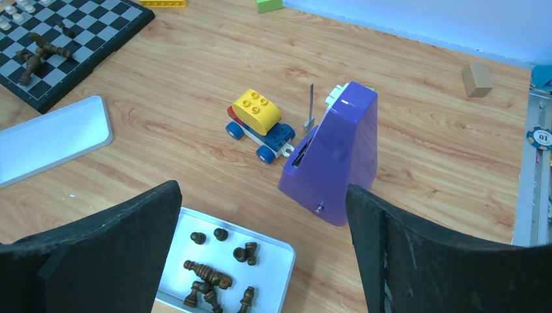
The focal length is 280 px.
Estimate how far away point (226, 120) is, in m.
0.45
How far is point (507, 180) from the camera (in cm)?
38.5
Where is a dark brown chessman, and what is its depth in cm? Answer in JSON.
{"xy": [250, 291], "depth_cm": 33.0}
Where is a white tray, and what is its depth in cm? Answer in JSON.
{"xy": [267, 276], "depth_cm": 34.7}
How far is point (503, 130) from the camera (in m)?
0.42
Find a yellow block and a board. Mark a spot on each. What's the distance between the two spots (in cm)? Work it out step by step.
Yellow block: pixel (256, 110), depth ≈ 35.1 cm
Board: pixel (106, 22), depth ≈ 55.0 cm
Gap in the image plane ≈ 37.3 cm
Depth gap = 55.0 - 35.1 = 19.9 cm
Distance = sqrt(gap in the image plane^2 + depth gap^2) = sqrt(37.3^2 + 19.9^2) = 42.3 cm
